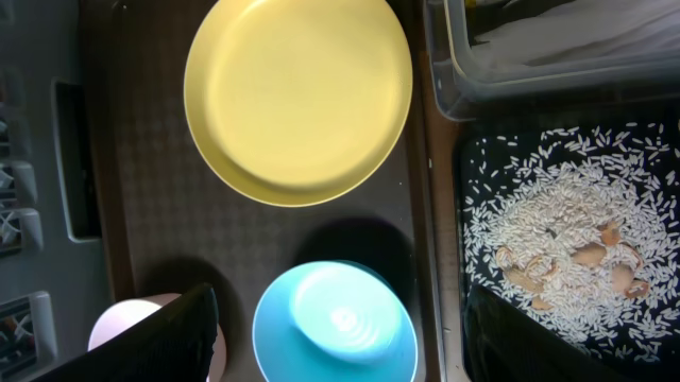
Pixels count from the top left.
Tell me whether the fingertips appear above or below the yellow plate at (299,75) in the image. In the image, the fingertips are below the yellow plate at (299,75).
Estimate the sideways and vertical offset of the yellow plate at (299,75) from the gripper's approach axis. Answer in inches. Go 1.3 inches to the left and 1.5 inches up.
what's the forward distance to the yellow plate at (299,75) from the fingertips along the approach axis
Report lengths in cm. Estimated 22.1 centimetres.
